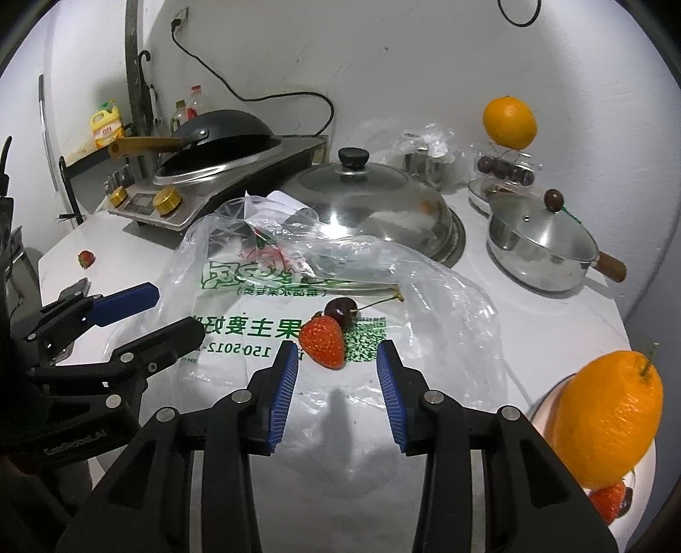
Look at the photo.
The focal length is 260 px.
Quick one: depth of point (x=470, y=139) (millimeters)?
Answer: 441 mm.
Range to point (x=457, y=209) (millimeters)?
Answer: 409 mm.
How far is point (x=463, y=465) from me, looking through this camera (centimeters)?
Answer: 4.7 cm.
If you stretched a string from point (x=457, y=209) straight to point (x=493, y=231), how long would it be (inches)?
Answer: 5.9 in.
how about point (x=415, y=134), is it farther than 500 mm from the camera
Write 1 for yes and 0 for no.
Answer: 0
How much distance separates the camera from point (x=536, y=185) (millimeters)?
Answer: 313 mm.
